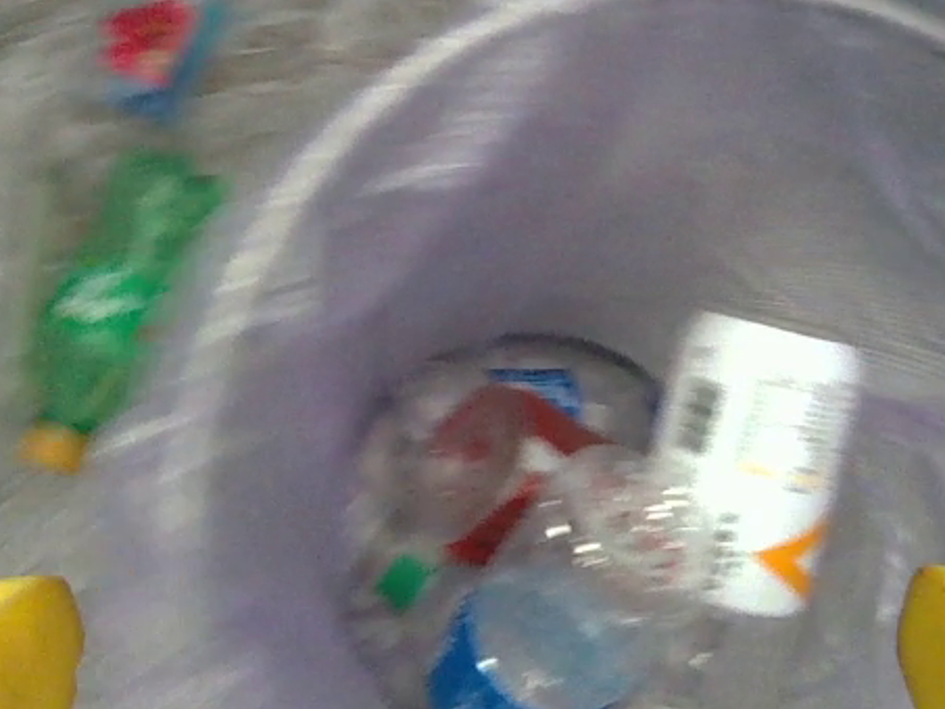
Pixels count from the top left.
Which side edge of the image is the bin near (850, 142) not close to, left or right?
Left.
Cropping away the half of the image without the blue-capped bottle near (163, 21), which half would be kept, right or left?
Left.
